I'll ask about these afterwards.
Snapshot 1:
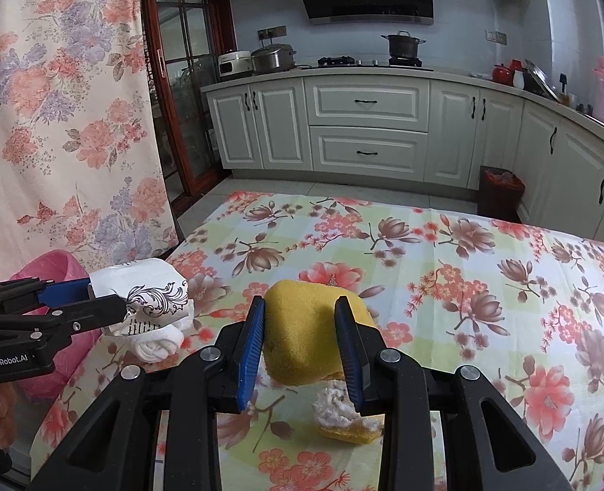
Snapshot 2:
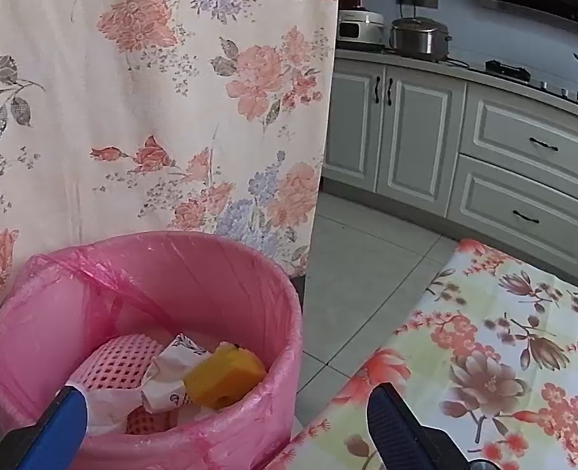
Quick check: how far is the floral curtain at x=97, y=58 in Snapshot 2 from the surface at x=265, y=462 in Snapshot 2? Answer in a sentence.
My estimate is 40.0 cm.
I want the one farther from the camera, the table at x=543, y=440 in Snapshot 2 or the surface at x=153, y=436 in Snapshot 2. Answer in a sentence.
It's the table at x=543, y=440 in Snapshot 2.
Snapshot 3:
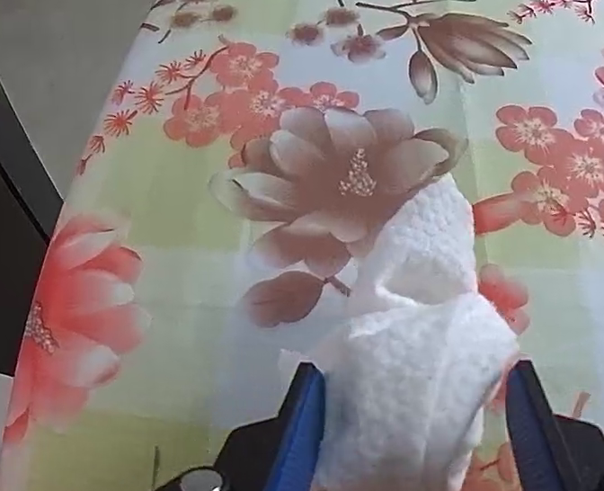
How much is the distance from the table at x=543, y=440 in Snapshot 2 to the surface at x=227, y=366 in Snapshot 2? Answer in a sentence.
I'd say 27.7 cm.
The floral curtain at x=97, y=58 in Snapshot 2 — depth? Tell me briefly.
Roughly 34.0 cm from the viewpoint.
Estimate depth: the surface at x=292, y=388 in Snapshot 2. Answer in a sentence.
I'd say 23.6 cm.
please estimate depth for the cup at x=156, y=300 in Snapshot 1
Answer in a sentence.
It's about 15.6 cm away.
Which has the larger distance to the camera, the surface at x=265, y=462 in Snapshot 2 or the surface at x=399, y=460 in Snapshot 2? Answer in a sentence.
The surface at x=265, y=462 in Snapshot 2 is the more distant one.
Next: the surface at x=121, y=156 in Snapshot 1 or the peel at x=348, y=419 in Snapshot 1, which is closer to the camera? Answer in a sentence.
The peel at x=348, y=419 in Snapshot 1 is closest.
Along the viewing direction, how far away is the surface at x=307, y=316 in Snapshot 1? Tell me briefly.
Maybe 11.2 cm.
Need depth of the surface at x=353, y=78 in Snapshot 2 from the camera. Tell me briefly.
177.7 cm from the camera.
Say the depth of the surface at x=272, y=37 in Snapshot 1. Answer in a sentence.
I'd estimate 167.3 cm.
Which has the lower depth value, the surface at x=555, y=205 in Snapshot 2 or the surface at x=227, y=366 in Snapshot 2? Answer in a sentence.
It looks like the surface at x=227, y=366 in Snapshot 2 is nearer.
